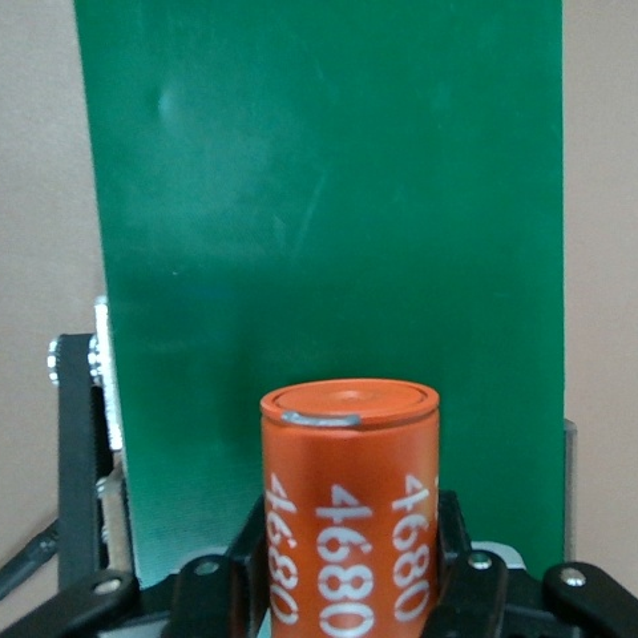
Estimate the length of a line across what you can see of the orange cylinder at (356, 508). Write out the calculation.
Physical span ≈ 4.0 cm
Edges: (266, 508), (436, 508)
Span in the image = 436 − 266 = 170 px
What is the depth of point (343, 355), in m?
0.17
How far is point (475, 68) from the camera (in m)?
0.17
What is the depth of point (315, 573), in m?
0.11
